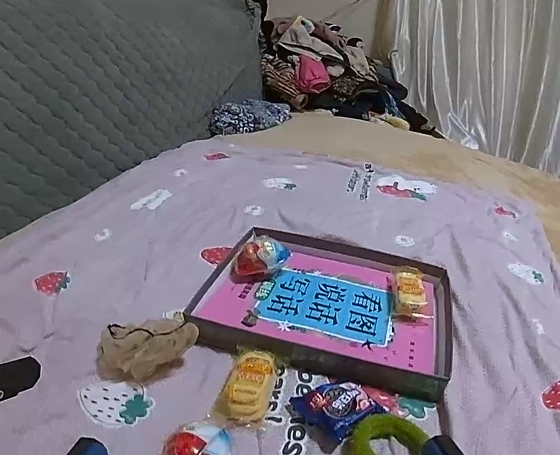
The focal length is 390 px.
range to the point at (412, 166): 44.2 in
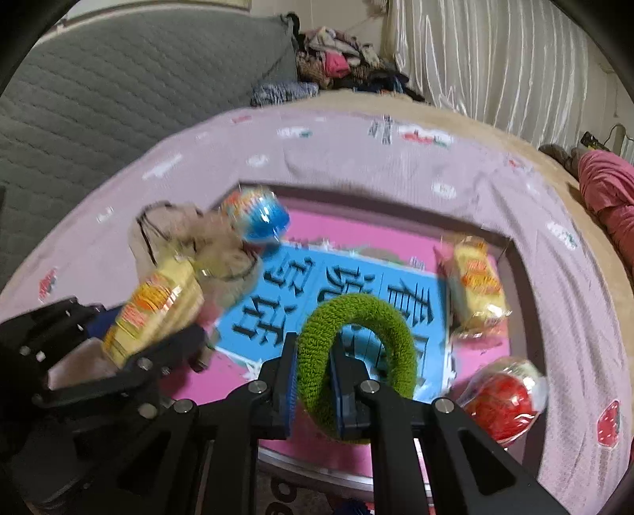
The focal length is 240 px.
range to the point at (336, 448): 4.5 in
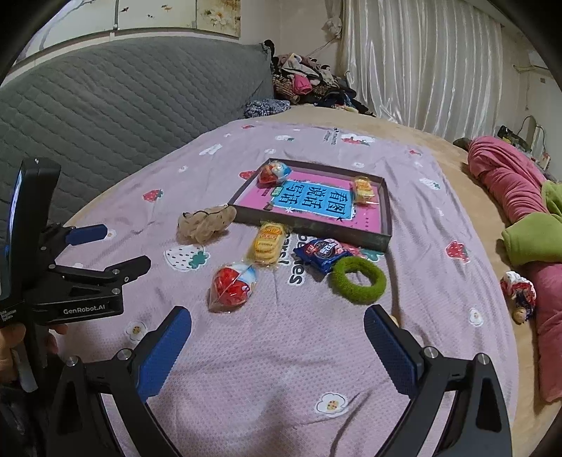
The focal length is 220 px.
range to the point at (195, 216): 13.0 in
